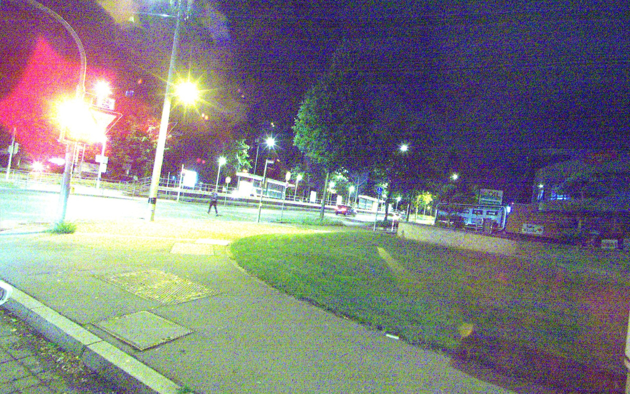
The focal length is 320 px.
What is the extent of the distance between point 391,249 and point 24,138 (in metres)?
58.6

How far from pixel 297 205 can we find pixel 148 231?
4525 centimetres

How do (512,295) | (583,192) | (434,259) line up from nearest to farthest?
(512,295) → (434,259) → (583,192)

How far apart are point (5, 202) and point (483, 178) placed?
277 ft

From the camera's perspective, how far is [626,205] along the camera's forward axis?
1514 inches

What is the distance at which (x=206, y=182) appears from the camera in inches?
2618

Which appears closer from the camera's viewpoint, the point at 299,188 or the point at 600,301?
the point at 600,301

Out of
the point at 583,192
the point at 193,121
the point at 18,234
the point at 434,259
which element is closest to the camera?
the point at 434,259

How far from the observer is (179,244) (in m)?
8.36

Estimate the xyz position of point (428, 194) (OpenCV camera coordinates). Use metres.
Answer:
(15.56, -1.49, 44.94)

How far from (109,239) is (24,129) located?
47217 millimetres

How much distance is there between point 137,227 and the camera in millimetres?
10676

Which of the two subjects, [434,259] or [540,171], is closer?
[434,259]

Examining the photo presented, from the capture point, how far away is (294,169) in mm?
71359

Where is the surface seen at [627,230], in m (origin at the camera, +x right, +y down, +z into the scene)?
(47.70, 3.63, 49.70)

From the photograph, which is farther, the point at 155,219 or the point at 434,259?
the point at 155,219

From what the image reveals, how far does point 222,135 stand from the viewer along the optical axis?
180 feet

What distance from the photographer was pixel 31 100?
1656 inches

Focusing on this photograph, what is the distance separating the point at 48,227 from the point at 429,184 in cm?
3903

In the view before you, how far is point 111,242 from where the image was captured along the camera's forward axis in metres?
7.62

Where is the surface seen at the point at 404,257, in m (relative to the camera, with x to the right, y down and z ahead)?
(1.77, 1.00, 6.49)

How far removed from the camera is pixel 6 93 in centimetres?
3987

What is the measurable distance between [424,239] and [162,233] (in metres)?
7.66
